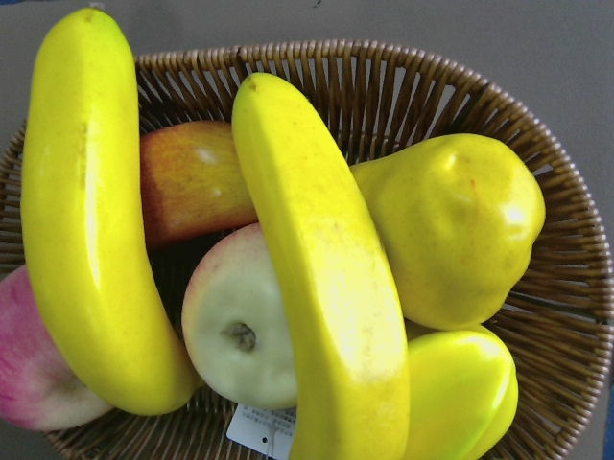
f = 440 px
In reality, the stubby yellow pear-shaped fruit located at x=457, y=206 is 2.3 inches wide.
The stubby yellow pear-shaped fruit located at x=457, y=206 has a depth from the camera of 5.8 inches.
